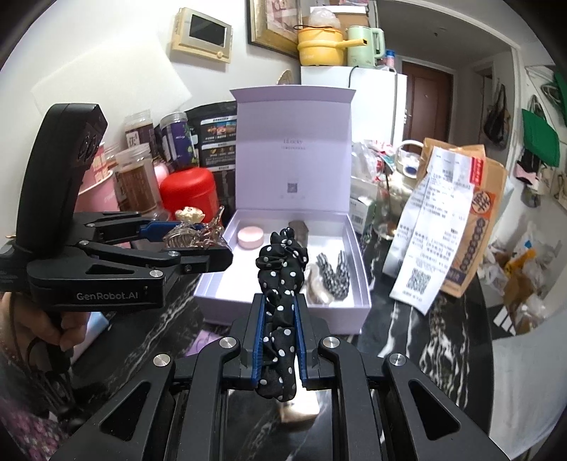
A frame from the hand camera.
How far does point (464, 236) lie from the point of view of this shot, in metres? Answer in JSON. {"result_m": 0.242}
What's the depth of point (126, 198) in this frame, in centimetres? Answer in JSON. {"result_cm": 28.7}
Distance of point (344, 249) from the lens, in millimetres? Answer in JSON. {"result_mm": 401}
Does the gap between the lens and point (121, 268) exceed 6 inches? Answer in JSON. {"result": false}
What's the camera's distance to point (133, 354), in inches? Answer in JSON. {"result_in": 9.1}
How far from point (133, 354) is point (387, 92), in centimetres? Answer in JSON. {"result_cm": 118.2}
